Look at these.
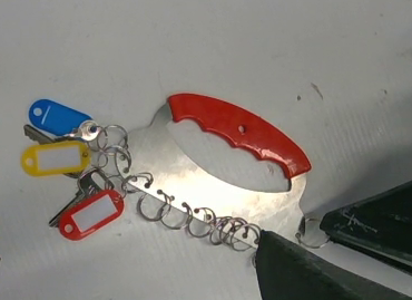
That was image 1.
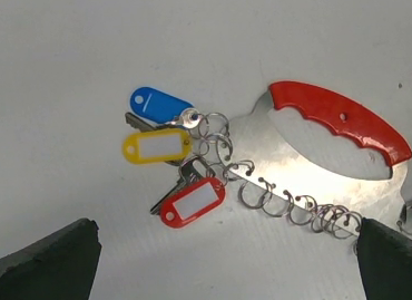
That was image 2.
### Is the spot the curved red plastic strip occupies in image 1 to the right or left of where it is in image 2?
left

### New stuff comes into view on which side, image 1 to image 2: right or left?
left

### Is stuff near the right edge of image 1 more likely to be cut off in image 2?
yes

